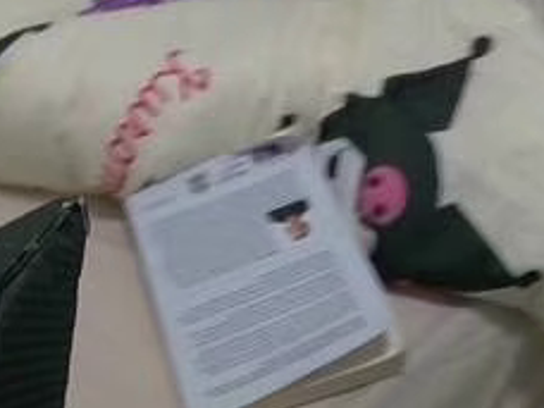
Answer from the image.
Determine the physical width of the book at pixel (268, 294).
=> Roughly 15.5 centimetres
